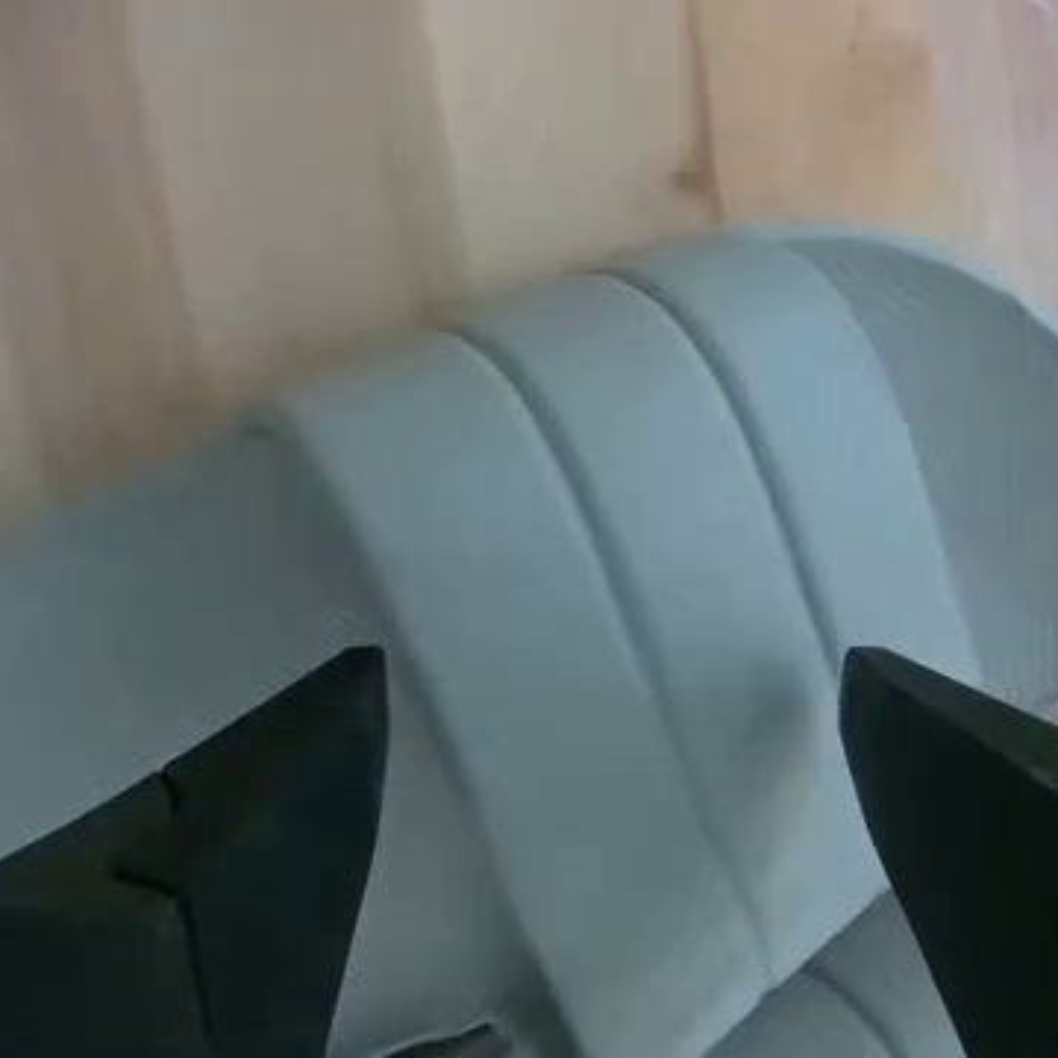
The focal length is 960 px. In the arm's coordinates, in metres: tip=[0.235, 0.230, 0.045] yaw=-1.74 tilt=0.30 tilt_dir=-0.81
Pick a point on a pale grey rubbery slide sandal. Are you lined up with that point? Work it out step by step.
Pale grey rubbery slide sandal: at (615, 739)
Going straight down, the gripper lands at: (646, 686)
Offset right in the image ≈ -0.004 m
Offset up in the image ≈ -0.005 m
Image right, in the arm's axes = (cos(yaw), sin(yaw)) = (cos(-1.74), sin(-1.74)) = (-0.168, -0.986)
Image up, in the arm's axes = (-sin(yaw), cos(yaw)) = (0.986, -0.168)
Move = offset right × image right + offset up × image up = -0.004 × (-0.168, -0.986) + (-0.005) × (0.986, -0.168) = (-0.004, 0.005) m
Goal = tip + move = (0.235, 0.230) + (-0.004, 0.005) = (0.231, 0.235) m
Length of the move = √((-0.004)² + 0.005²) = 0.006 m
Lined up (within 0.02 m)? 0.006 < 0.02, so yes
